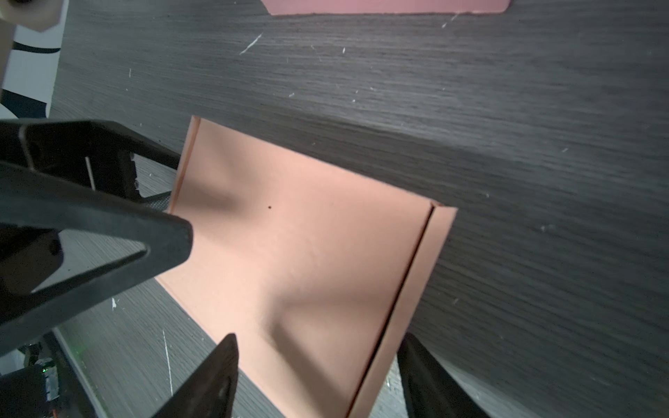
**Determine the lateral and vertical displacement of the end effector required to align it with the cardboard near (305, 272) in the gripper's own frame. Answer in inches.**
Move the gripper 0.2 in to the left and 0.8 in up.

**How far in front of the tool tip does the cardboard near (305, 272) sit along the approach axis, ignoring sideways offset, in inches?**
Roughly 0.7 in ahead of the tips.

